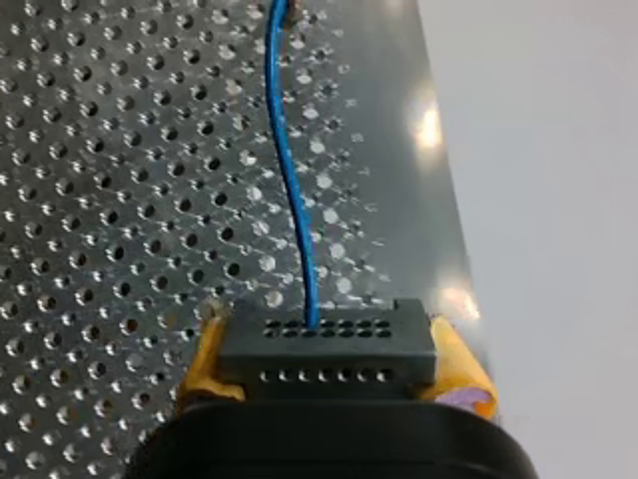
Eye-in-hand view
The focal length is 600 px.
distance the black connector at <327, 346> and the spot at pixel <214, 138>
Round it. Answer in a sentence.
The black connector at <327, 346> and the spot at pixel <214, 138> sit about 24cm from each other.
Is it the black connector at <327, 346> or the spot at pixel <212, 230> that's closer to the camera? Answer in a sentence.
The nearer to the camera, of the black connector at <327, 346> and the spot at pixel <212, 230>, is the black connector at <327, 346>.
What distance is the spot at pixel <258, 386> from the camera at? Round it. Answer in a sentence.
The distance between the lens and the spot at pixel <258, 386> is 11cm.
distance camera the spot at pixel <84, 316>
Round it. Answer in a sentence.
From the viewpoint of this photo, the spot at pixel <84, 316> is 32cm away.
